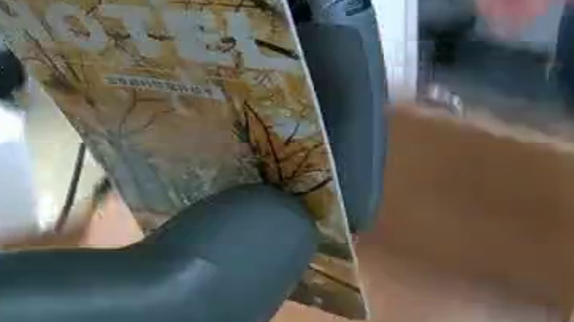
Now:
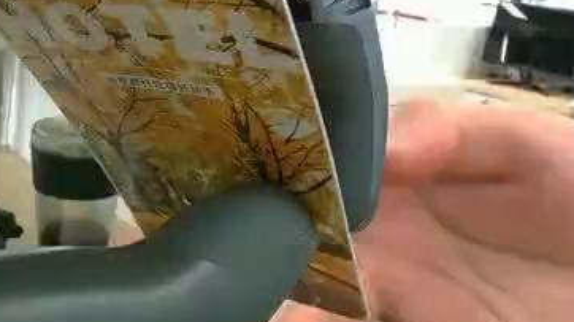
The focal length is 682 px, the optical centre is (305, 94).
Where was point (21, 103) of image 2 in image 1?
out of view
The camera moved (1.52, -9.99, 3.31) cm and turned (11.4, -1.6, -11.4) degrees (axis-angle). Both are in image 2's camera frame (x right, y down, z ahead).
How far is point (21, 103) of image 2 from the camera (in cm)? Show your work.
Same point in image 1: out of view, so can't triangulate
Estimated depth: about 95.3 cm
